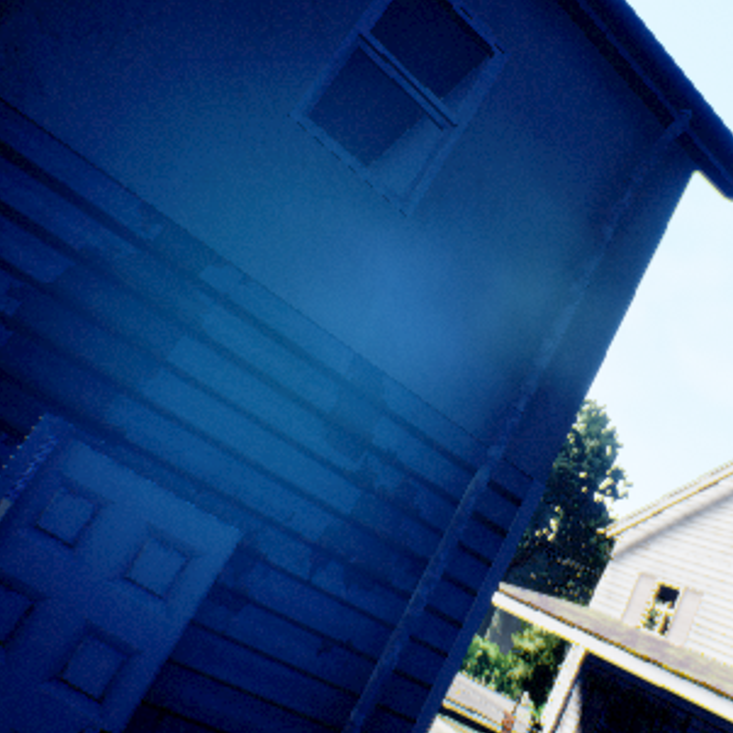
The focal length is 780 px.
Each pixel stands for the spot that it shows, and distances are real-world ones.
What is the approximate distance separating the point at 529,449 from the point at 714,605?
1791cm

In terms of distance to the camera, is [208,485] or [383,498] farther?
[383,498]

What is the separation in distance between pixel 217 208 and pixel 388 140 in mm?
9833

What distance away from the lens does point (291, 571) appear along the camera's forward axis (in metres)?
5.09

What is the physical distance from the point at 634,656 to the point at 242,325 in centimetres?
1419

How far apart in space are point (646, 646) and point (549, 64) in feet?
51.1

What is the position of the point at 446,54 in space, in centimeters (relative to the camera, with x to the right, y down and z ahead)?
(139, -530, 1278)

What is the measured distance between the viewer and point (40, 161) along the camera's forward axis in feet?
14.4

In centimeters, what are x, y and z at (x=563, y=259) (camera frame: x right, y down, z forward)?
(158, -86, 596)

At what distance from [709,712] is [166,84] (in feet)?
67.0

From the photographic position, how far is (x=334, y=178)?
16.7 feet

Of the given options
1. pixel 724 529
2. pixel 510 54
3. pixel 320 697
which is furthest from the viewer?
pixel 724 529

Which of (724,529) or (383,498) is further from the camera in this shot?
(724,529)

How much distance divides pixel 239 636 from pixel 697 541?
67.0 feet

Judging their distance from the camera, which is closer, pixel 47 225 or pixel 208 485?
pixel 47 225

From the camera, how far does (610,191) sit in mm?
6152

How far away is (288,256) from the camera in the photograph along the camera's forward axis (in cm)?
499

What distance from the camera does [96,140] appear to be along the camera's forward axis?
449cm

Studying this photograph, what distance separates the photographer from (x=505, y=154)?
5676mm

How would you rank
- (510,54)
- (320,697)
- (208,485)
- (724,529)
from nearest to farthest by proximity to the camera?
1. (208,485)
2. (320,697)
3. (510,54)
4. (724,529)

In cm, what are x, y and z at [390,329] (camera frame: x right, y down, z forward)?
(19, -27, 532)

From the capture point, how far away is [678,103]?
6040mm

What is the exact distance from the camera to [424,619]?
5.53 metres
